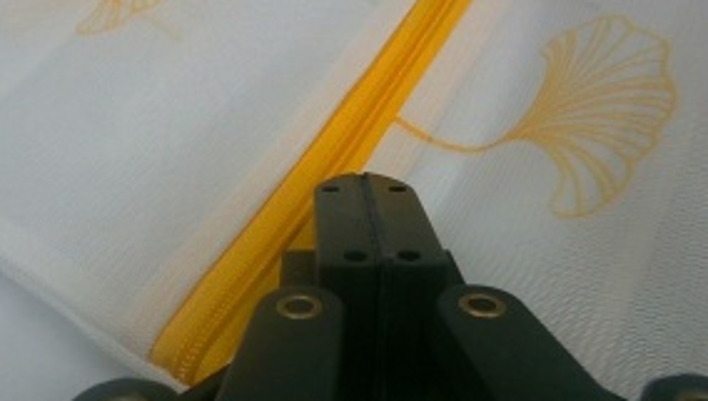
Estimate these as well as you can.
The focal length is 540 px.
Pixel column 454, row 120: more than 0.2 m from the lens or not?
no
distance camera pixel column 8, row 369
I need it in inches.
3.7 in
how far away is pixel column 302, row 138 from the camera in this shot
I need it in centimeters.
12.7 cm
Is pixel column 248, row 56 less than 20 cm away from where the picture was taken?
yes
